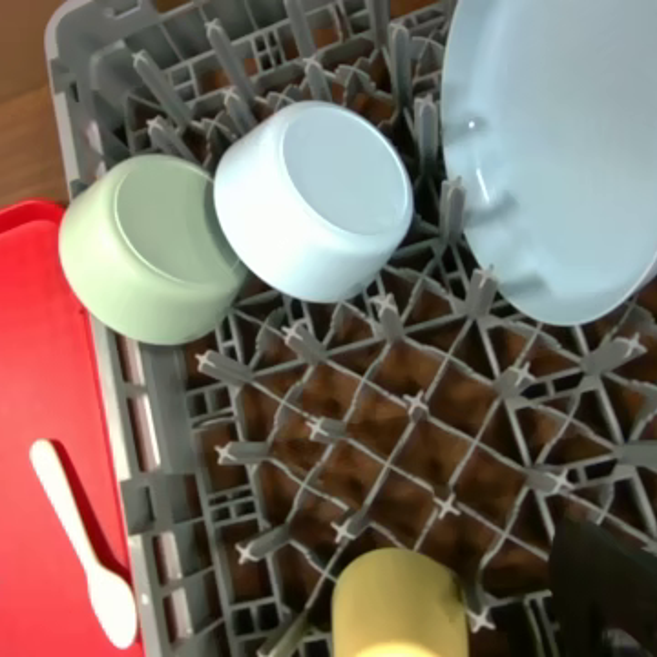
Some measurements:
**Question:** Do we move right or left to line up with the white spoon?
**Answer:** Left

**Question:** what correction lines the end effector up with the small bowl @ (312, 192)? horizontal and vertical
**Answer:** 0.022 m to the right; 0.007 m up

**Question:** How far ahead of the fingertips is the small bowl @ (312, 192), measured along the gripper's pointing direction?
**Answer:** 0.238 m

